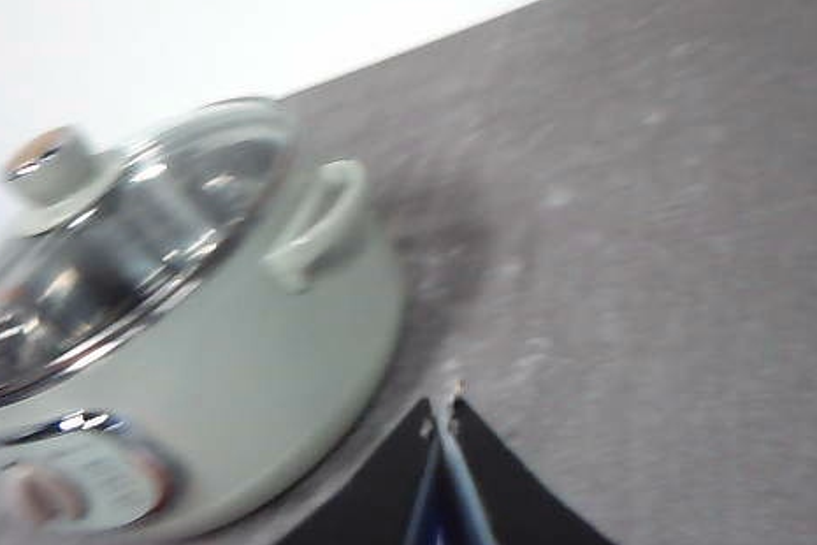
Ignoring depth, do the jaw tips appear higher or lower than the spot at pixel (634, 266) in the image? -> lower
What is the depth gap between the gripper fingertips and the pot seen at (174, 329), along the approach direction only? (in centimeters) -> 19.2 centimeters
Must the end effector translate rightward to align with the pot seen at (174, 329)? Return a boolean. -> false
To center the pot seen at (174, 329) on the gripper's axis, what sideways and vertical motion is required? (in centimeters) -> left by 11.4 centimeters, down by 7.7 centimeters
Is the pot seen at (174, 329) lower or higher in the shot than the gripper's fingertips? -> higher
